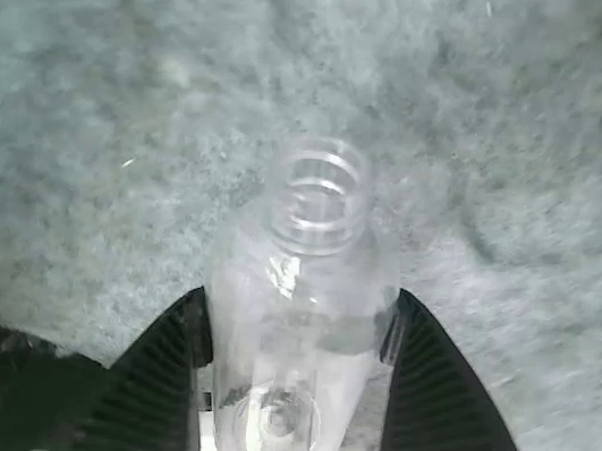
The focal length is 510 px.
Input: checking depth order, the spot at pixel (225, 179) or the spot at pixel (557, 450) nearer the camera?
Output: The spot at pixel (225, 179).
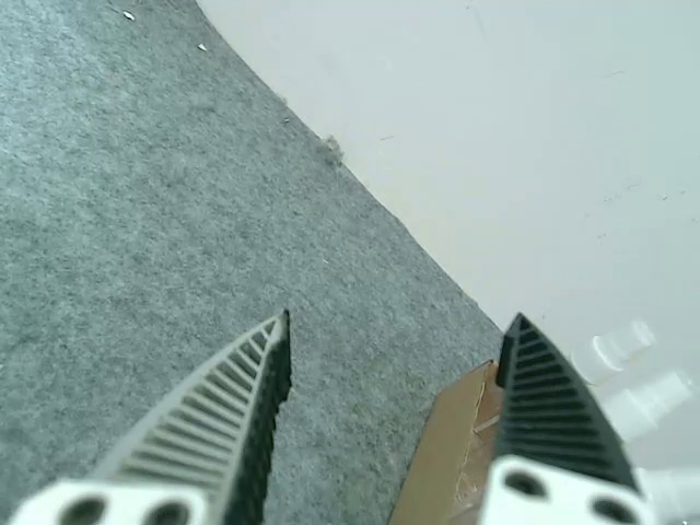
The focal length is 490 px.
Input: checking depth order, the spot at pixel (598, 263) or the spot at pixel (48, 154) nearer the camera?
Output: The spot at pixel (48, 154).
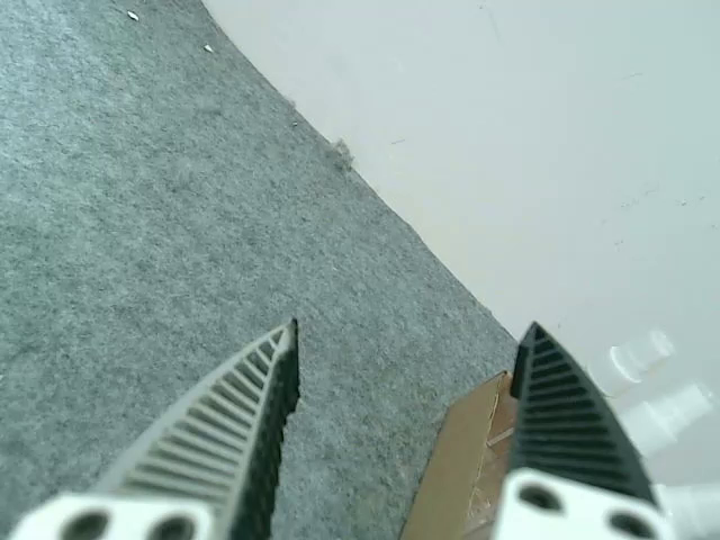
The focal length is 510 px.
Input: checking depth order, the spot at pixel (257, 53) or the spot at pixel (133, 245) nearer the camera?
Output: The spot at pixel (133, 245).
